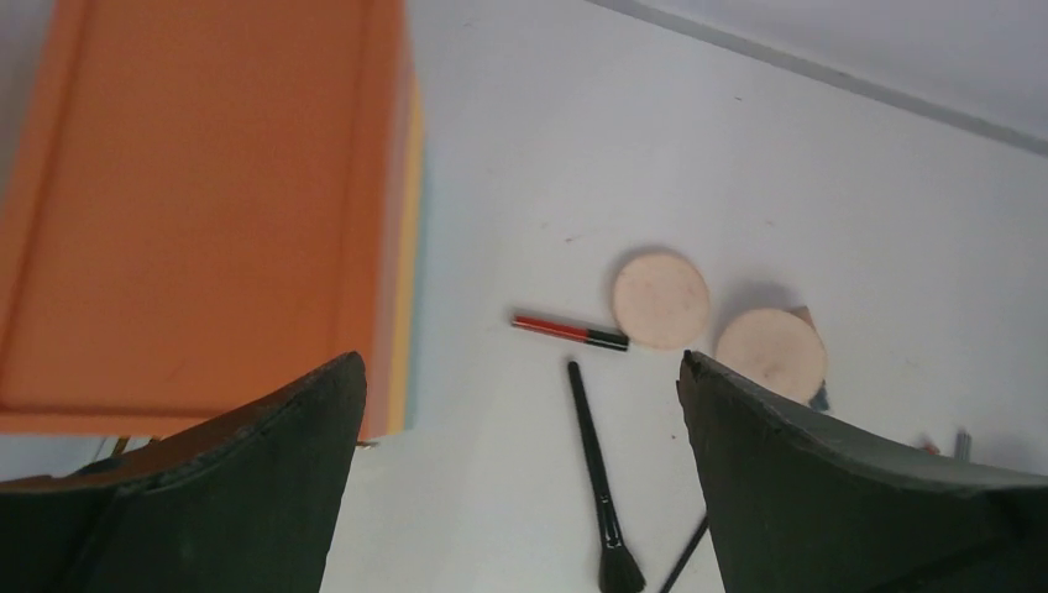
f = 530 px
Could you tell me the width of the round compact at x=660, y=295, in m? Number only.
0.089

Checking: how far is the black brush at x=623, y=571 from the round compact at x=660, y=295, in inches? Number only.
9.0

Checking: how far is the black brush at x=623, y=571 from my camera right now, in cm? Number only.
42.1

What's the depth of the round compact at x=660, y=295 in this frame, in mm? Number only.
473

